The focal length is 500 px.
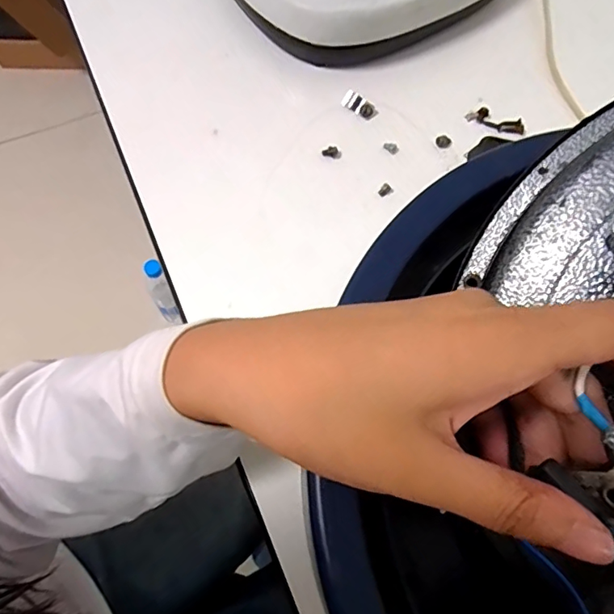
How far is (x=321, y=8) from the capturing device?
0.321 metres

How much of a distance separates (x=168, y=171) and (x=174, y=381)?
498mm

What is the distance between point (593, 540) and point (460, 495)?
0.119 ft

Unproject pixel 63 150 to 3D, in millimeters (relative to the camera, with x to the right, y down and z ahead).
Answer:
(-624, -401, 1276)

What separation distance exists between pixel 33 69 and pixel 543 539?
1.454 m

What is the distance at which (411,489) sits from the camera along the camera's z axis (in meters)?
0.138

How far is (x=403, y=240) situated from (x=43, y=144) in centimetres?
127.4

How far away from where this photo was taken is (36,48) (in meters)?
1.186

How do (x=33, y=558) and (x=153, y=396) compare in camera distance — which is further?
(x=33, y=558)

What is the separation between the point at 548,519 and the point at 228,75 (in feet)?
1.689

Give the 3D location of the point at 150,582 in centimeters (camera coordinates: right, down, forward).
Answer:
(-13.1, 23.1, 41.7)

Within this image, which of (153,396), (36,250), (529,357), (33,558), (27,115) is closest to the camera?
(529,357)

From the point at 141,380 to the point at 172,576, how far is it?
1.099ft

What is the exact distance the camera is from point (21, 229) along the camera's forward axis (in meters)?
1.488

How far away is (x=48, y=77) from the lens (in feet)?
3.969

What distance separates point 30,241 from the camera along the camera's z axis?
60.87 inches

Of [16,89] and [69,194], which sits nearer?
[16,89]

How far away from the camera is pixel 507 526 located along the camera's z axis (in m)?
0.135

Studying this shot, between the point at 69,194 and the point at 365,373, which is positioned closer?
the point at 365,373

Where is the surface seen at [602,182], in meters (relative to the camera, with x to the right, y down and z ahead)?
(0.113, -0.047, 0.190)

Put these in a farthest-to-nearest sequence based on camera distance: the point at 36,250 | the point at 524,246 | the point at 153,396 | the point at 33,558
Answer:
1. the point at 36,250
2. the point at 33,558
3. the point at 524,246
4. the point at 153,396

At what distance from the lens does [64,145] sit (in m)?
1.252

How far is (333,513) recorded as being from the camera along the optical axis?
169 millimetres
